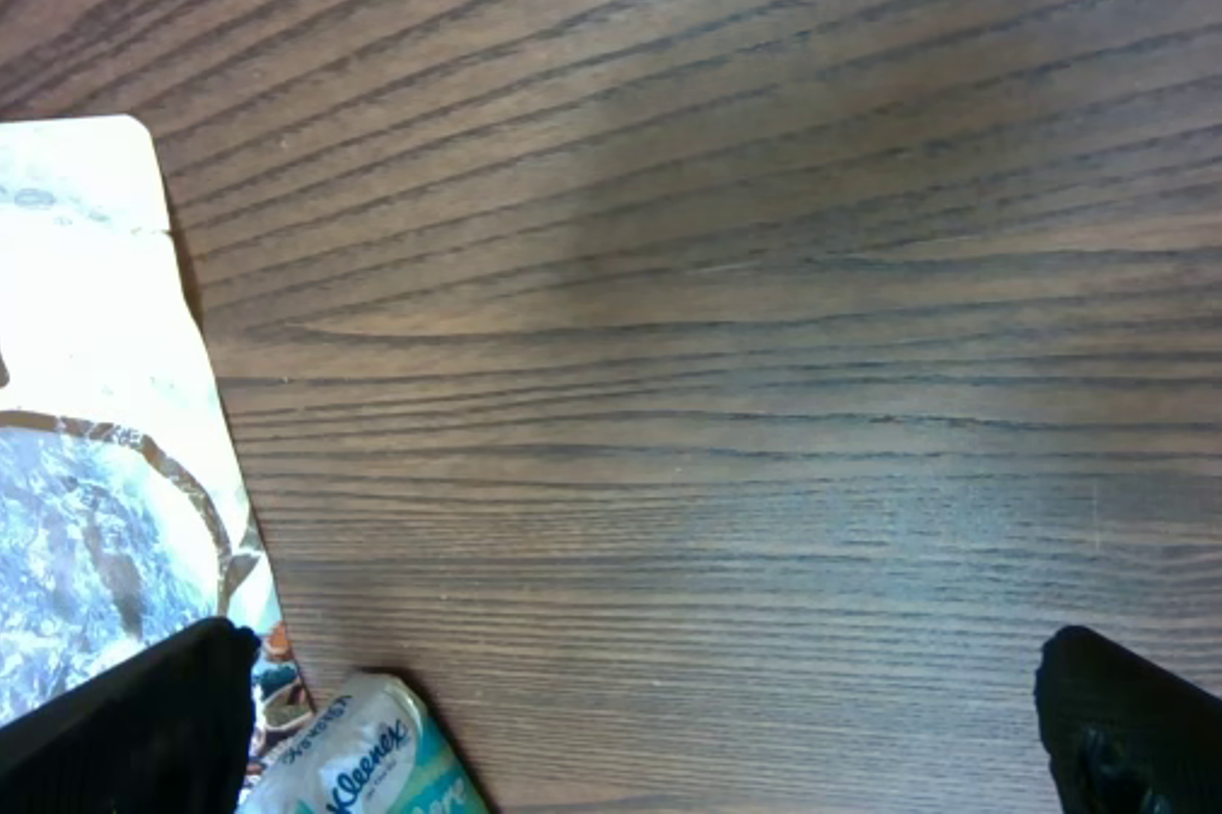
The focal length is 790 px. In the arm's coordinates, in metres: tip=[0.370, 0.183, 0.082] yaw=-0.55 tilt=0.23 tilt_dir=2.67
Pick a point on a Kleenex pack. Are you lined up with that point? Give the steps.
Kleenex pack: at (370, 762)
Spot straight below the gripper: (756, 368)
Offset right in the picture ≈ -0.100 m
Offset up in the picture ≈ -0.124 m
Picture right, in the arm's axes = (cos(yaw), sin(yaw)) = (cos(-0.55), sin(-0.55)) = (0.853, -0.523)
Picture up, in the arm's axes = (-sin(yaw), cos(yaw)) = (0.523, 0.853)
Move = offset right × picture right + offset up × picture up = -0.100 × (0.853, -0.523) + (-0.124) × (0.523, 0.853) = (-0.150, -0.053) m
New position = tip + move = (0.370, 0.183) + (-0.150, -0.053) = (0.220, 0.130) m
Distance to move = √((-0.150)² + (-0.053)²) = 0.159 m
Lined up (within 0.02 m)? 0.159 ≥ 0.02, so no
